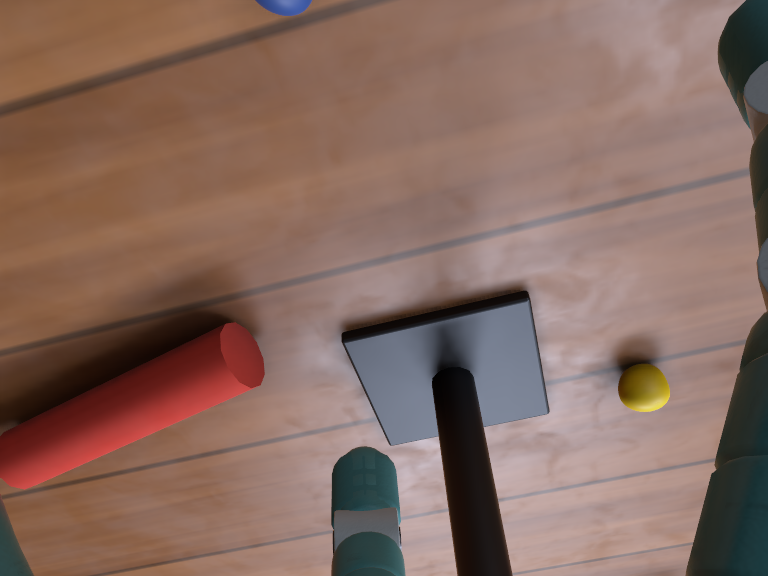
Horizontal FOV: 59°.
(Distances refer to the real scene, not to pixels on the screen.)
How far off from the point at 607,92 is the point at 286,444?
27.8cm

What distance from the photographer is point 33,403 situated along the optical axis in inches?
15.26

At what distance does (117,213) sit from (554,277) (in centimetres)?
21.1

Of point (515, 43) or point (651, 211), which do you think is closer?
point (515, 43)

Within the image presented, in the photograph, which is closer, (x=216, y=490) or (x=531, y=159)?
(x=531, y=159)

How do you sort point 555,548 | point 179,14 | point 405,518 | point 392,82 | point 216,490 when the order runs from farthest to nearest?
point 555,548
point 405,518
point 216,490
point 392,82
point 179,14

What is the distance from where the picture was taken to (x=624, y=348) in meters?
0.382

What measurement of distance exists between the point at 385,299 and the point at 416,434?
0.353 feet

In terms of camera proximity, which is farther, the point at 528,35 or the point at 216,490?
the point at 216,490

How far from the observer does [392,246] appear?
0.324 metres

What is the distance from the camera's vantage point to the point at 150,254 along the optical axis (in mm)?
320

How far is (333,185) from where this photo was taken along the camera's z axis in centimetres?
30.0

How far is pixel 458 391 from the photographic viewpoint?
1.183 feet

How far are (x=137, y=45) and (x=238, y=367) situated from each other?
154 mm

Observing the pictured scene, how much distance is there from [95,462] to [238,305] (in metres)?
0.170

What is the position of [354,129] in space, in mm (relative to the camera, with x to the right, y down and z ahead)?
(-12, -66, 282)

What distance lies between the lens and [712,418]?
17.00 inches

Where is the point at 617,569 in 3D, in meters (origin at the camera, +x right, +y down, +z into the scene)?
(0.195, 0.236, 0.569)

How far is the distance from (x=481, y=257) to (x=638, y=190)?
0.078 metres

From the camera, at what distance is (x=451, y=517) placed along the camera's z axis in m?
0.316

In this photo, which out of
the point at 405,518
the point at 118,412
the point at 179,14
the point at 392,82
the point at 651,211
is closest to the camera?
the point at 179,14

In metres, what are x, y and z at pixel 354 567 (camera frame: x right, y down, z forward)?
(-0.006, 0.054, 0.132)

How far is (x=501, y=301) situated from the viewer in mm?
345
